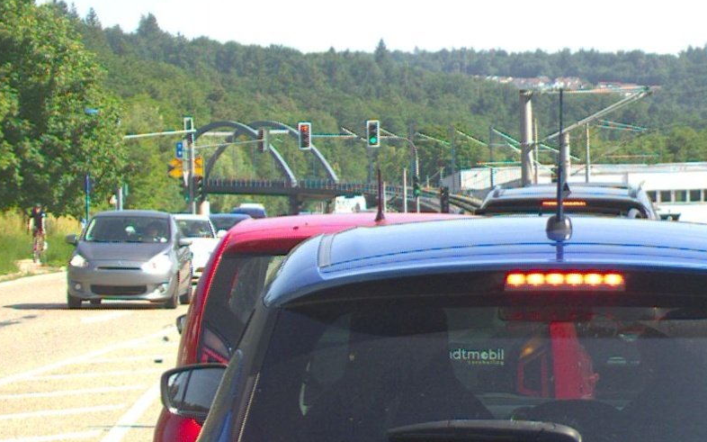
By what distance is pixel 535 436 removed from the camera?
5.32m

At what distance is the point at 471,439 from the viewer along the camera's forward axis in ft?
21.6

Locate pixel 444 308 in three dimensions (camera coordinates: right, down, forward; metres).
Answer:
(0.16, 0.15, 5.50)

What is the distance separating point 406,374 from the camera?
21.2 feet

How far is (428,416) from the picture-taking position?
649 cm

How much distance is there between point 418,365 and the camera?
5.32 m

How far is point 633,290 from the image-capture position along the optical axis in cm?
547

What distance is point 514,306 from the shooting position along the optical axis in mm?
5428

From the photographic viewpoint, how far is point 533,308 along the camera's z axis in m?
5.55

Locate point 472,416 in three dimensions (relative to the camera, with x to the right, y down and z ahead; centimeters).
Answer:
(25, 41, 649)

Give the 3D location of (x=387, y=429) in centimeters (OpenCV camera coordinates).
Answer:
(7, 44, 647)

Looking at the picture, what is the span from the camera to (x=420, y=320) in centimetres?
536
